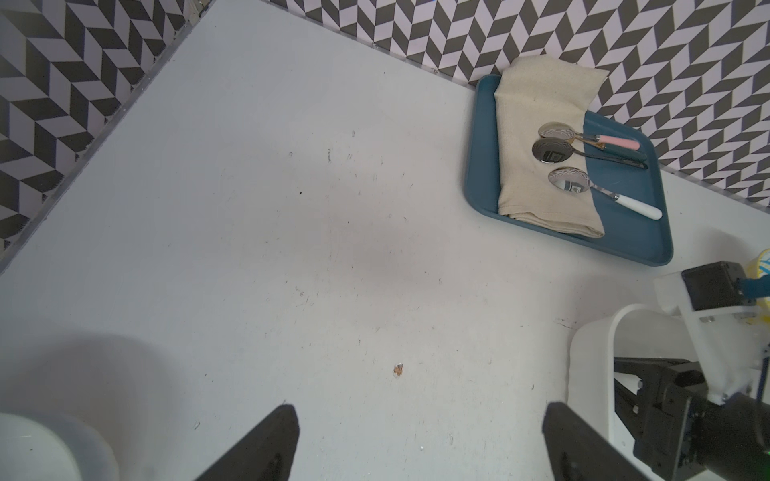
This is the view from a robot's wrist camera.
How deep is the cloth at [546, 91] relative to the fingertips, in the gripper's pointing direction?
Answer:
Measured along the approach axis, the fingertips are short of the cloth by 0.380 m.
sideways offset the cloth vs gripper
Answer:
The sideways correction needed to align the end effector with the cloth is 0.215 m right.
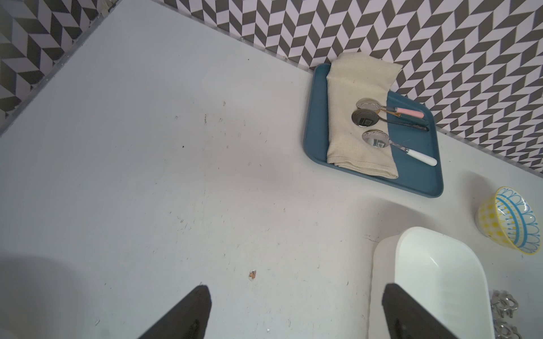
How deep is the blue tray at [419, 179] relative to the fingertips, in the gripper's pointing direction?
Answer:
Measured along the approach axis, the fingertips are short of the blue tray by 0.291 m.
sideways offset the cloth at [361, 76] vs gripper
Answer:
The sideways correction needed to align the end effector with the cloth is 0.169 m right.
